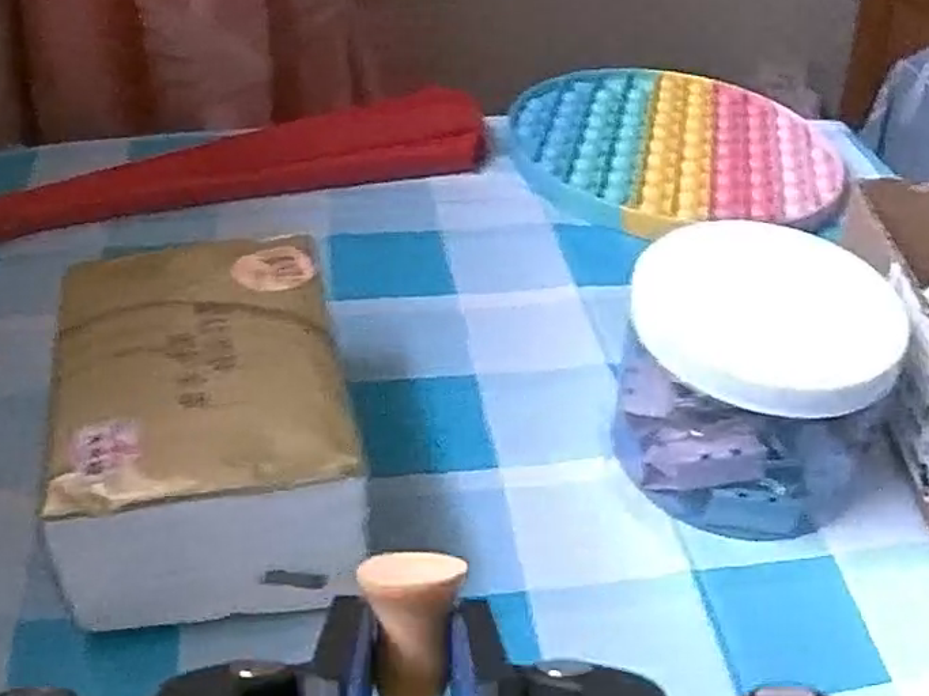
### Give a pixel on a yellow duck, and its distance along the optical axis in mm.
I can't tell, because I don't see any yellow duck.

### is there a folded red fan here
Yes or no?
yes

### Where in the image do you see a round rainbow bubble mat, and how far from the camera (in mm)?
column 684, row 142, 562 mm

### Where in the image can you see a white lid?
column 766, row 339

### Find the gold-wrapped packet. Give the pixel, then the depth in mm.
column 201, row 420, 295 mm

